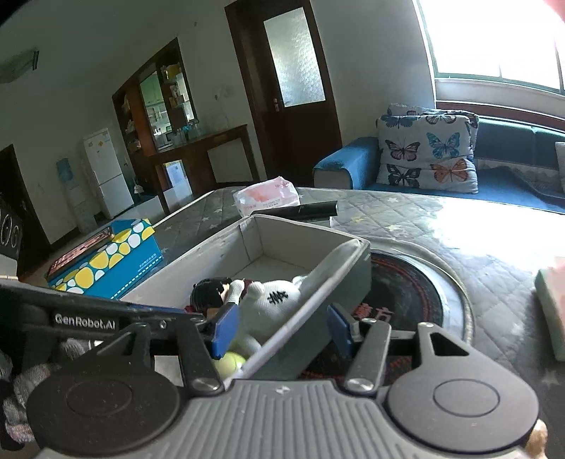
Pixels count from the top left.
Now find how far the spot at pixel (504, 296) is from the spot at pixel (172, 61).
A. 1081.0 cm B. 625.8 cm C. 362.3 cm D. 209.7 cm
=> C.
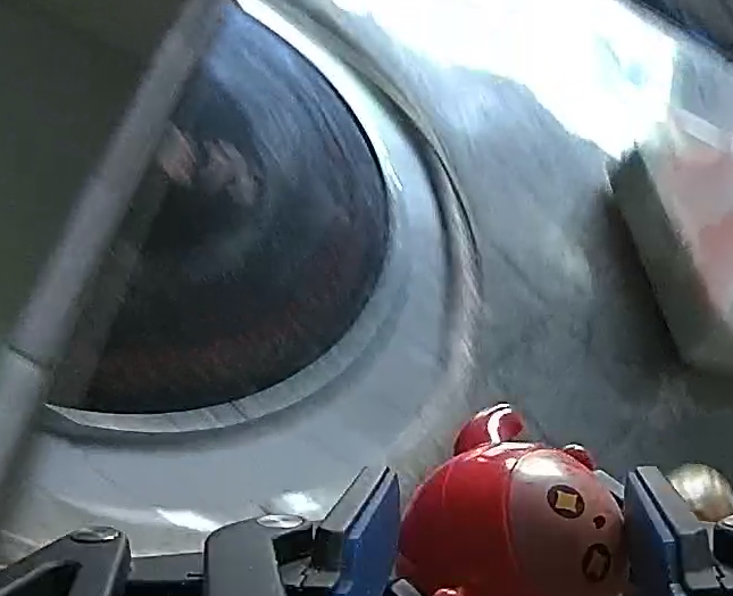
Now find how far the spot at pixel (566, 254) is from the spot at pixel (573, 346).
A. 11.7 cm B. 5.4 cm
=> B.
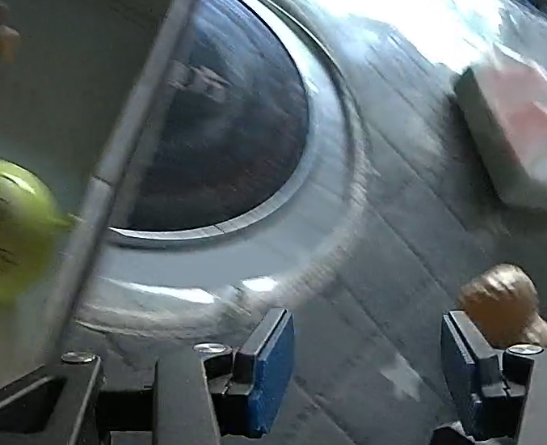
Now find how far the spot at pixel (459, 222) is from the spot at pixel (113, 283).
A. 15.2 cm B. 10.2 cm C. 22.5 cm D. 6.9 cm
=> C.
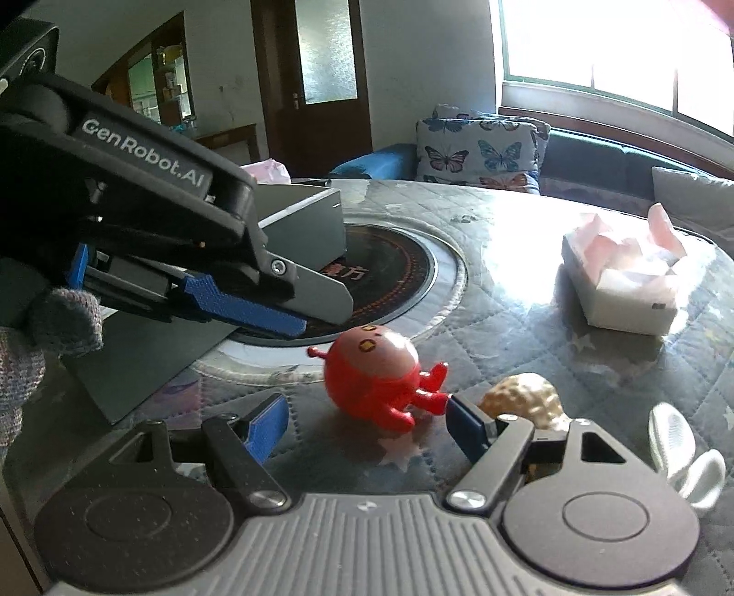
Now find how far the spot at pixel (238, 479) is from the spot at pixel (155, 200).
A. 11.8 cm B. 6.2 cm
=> B.
